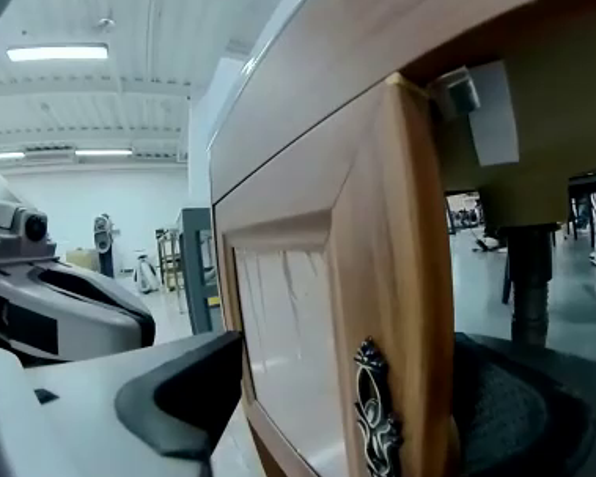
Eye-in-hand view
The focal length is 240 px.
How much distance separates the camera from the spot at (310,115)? ~91 millimetres
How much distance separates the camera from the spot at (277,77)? ~113 millimetres
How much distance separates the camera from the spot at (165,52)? ~2211 millimetres
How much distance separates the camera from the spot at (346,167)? ~76 millimetres
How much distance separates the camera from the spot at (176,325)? ~1734 millimetres
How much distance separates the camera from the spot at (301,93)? ~95 millimetres
